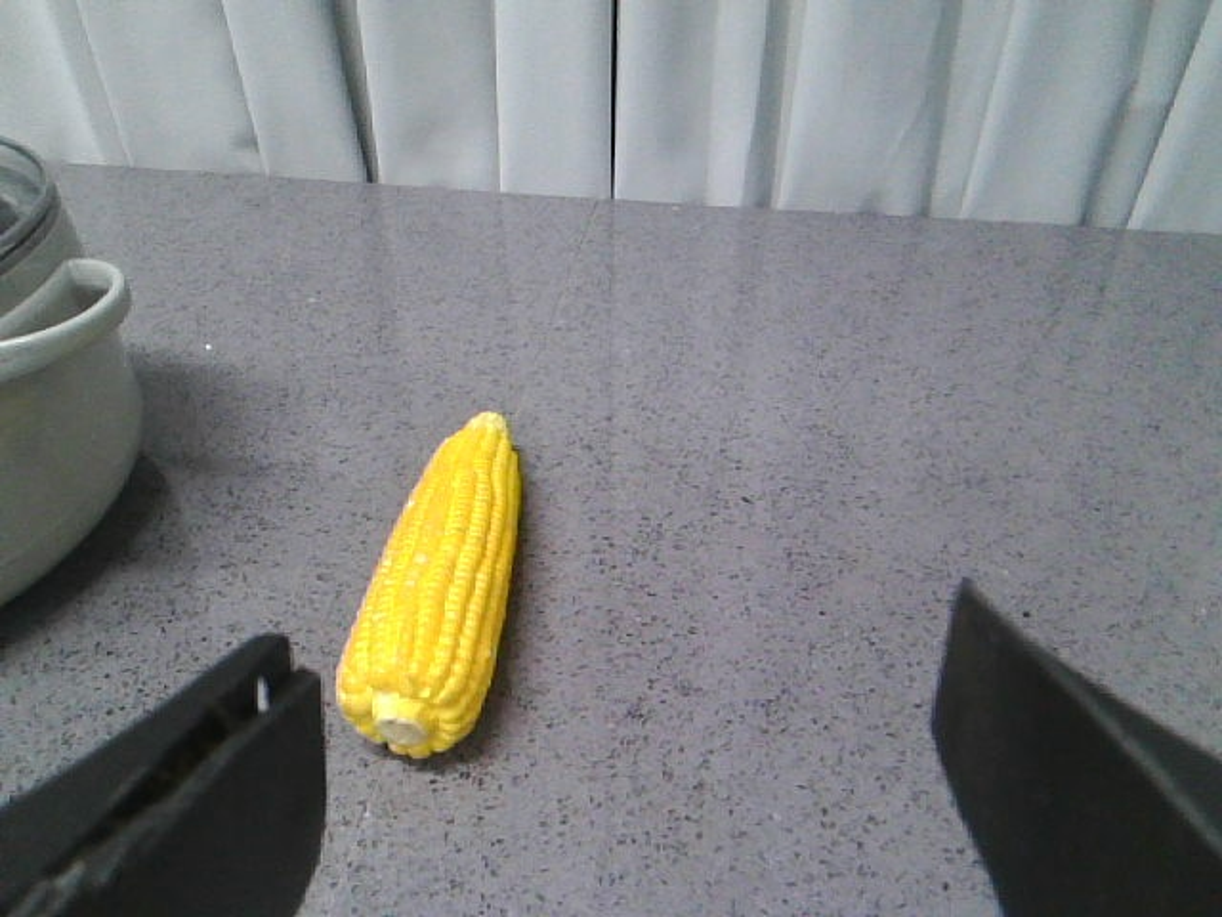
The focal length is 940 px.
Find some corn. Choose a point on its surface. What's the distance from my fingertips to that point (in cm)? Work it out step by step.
Where the fingertips would meet: at (629, 694), depth: about 11.7 cm
Corn: at (417, 663), depth: about 30.5 cm
Ahead = object depth - fingertip depth = 30.5 - 11.7 = 18.8 cm
Right of the fingertips: about -6.4 cm
Down from the fingertips: about 4.1 cm
Straight-line distance = sqrt(ahead^2 + right^2 + down^2) = sqrt(18.8^2 + (-6.4)^2 + 4.1^2) = 20.3 cm
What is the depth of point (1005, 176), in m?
0.689
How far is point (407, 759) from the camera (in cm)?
32.8
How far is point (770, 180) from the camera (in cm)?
72.4
